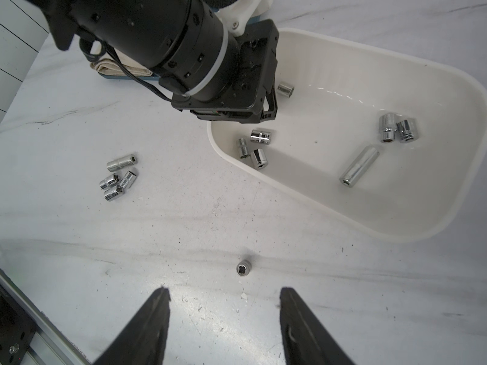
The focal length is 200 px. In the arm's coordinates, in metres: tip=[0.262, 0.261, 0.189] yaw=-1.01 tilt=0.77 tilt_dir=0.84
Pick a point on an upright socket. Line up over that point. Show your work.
Upright socket: pixel (244, 268)
Going straight down, the gripper lands at: (261, 263)
Offset right in the image ~ -0.019 m
Offset up in the image ~ -0.004 m
Image right, in the arm's axes = (cos(yaw), sin(yaw)) = (cos(-1.01), sin(-1.01)) = (0.532, -0.847)
Image up, in the arm's axes = (-sin(yaw), cos(yaw)) = (0.847, 0.532)
Move = offset right * image right + offset up * image up = -0.019 * (0.532, -0.847) + (-0.004) * (0.847, 0.532) = (-0.013, 0.014) m
Target = tip + move = (0.262, 0.261) + (-0.013, 0.014) = (0.249, 0.275) m
Distance to move = sqrt((-0.013)**2 + 0.014**2) = 0.019 m
Already lined up (within 0.02 m)? 0.019 < 0.02, so yes
